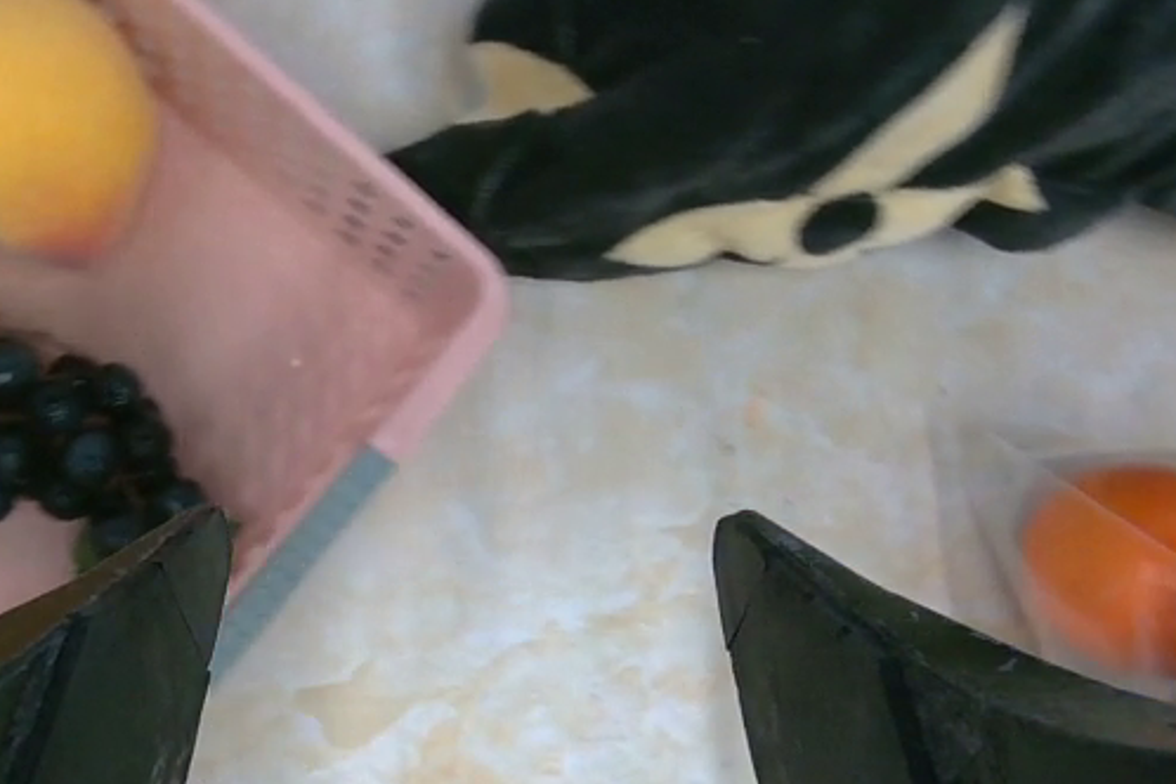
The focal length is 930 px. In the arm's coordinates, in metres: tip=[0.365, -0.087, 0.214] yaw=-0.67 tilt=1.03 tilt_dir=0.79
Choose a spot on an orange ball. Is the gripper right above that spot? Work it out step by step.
Orange ball: at (1113, 546)
Spot straight below the gripper: (380, 546)
Gap right in the picture ~ 0.268 m
Gap up in the picture ~ 0.000 m
Picture right, in the arm's axes = (cos(yaw), sin(yaw)) = (cos(-0.67), sin(-0.67)) = (0.784, -0.621)
Picture up, in the arm's axes = (-sin(yaw), cos(yaw)) = (0.621, 0.784)
Move = gap right * picture right + gap up * picture up = 0.268 * (0.784, -0.621) + 0.000 * (0.621, 0.784) = (0.210, -0.166) m
New position = tip + move = (0.365, -0.087) + (0.210, -0.166) = (0.575, -0.253) m
Length of the move = sqrt(0.210**2 + (-0.166)**2) = 0.268 m
Lined up (within 0.02 m)? 0.268 >= 0.02, so no
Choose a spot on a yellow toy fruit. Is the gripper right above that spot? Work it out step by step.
Yellow toy fruit: at (12, 107)
Spot straight below the gripper: (380, 546)
Gap right in the picture ~ -0.111 m
Gap up in the picture ~ 0.119 m
Picture right, in the arm's axes = (cos(yaw), sin(yaw)) = (cos(-0.67), sin(-0.67)) = (0.784, -0.621)
Picture up, in the arm's axes = (-sin(yaw), cos(yaw)) = (0.621, 0.784)
Move = gap right * picture right + gap up * picture up = -0.111 * (0.784, -0.621) + 0.119 * (0.621, 0.784) = (-0.013, 0.162) m
New position = tip + move = (0.365, -0.087) + (-0.013, 0.162) = (0.352, 0.075) m
Length of the move = sqrt((-0.013)**2 + 0.162**2) = 0.163 m
Lined up (within 0.02 m)? 0.163 >= 0.02, so no
